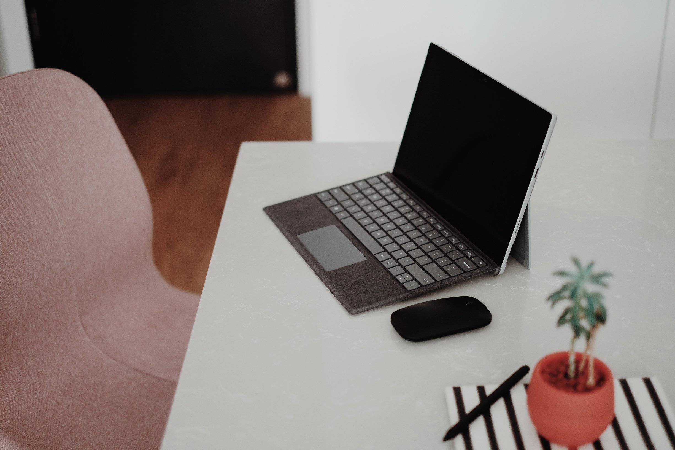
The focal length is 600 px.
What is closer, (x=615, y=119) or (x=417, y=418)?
(x=417, y=418)

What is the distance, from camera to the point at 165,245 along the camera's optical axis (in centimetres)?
223

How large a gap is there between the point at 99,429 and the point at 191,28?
8.96ft

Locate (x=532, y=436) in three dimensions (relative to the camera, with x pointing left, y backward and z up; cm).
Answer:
(-19, -57, -20)

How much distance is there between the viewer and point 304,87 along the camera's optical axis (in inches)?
134

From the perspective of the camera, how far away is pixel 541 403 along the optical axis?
1.76ft

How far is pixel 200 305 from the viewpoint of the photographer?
739mm

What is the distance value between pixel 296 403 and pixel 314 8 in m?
1.44

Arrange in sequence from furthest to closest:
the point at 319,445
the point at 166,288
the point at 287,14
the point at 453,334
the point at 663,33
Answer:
the point at 287,14
the point at 663,33
the point at 166,288
the point at 453,334
the point at 319,445

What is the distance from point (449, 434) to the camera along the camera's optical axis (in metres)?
0.57

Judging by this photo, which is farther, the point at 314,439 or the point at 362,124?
the point at 362,124

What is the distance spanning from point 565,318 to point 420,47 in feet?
4.58

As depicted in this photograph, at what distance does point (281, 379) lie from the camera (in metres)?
0.64

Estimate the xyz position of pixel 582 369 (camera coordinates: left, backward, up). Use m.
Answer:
(-0.22, -0.53, -0.13)

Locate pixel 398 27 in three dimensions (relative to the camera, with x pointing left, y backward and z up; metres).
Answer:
(-0.18, -1.76, 0.58)

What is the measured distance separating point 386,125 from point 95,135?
1091mm

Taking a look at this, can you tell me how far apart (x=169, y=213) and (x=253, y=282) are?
174 centimetres

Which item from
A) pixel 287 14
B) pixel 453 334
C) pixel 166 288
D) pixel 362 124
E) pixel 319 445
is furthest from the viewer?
pixel 287 14

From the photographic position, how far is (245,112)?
321cm

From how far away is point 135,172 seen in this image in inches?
41.0

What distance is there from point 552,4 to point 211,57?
6.88 feet

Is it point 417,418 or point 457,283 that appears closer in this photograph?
point 417,418

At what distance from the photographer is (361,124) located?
1916 mm
